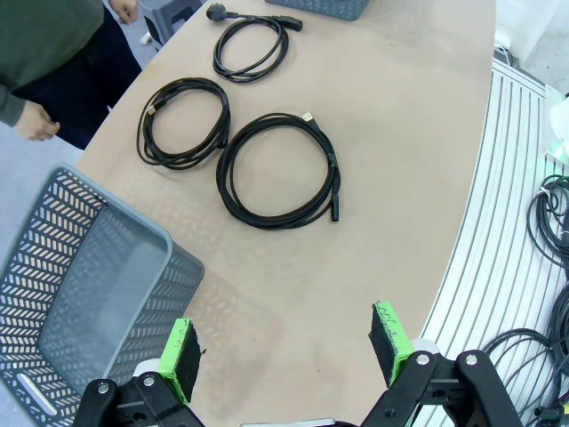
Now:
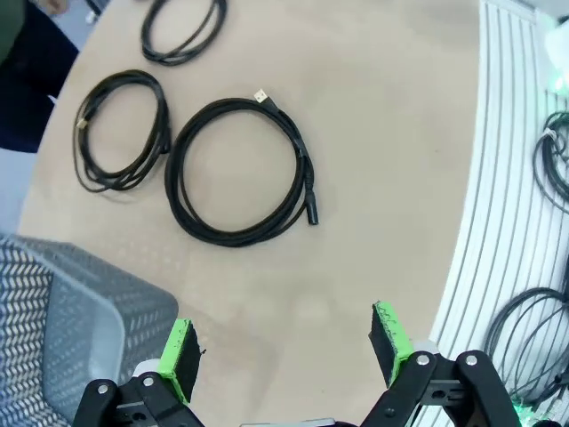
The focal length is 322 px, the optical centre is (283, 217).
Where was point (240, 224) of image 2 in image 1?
[273, 212]
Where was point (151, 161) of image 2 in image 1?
[208, 151]
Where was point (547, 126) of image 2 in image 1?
[543, 186]
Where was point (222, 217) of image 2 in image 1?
[259, 204]
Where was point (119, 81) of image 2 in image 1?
[189, 85]
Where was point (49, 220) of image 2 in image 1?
[98, 183]
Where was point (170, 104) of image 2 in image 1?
[232, 111]
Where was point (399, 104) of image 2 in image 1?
[414, 142]
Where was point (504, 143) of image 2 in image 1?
[502, 197]
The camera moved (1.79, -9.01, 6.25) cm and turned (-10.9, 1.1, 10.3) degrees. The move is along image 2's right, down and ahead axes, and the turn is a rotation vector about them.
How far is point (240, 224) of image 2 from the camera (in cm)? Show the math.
Same point in image 1: (273, 212)
Lens distortion: small
Without the rotation = (273, 212) rotated by (10.9, -1.1, -10.3) degrees = (260, 153)
Shift in y = 153 - 224 = -71 px
Pixels from centre = 153 - 217 = -64 px
Depth = (focal length * move down - pixels from centre * move ahead) / shift = (322 * (-9.01) - (-64) * 6.25) / (-71) = (-2901.22 - (-400)) / (-71) = -2501.22 / (-71) = 35.2 cm
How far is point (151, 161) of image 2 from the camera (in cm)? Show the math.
Same point in image 1: (208, 151)
Lens distortion: too large to triangulate
Estimated depth ≈ 35.0 cm
